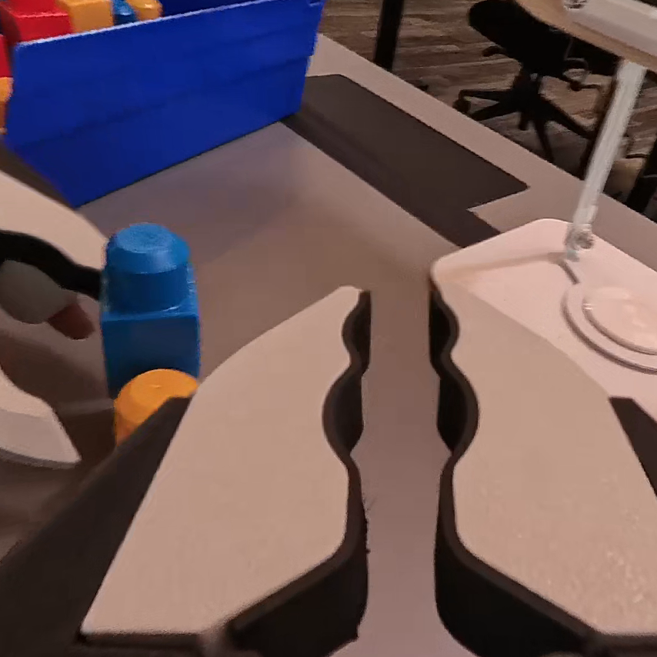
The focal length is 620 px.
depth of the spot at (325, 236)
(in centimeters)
41.0 cm.

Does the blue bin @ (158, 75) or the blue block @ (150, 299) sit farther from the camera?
The blue bin.

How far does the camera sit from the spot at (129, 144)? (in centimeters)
40.1 cm.

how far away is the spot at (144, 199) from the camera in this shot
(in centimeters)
41.2 cm.

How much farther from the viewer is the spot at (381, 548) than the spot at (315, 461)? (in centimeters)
15.7 cm.

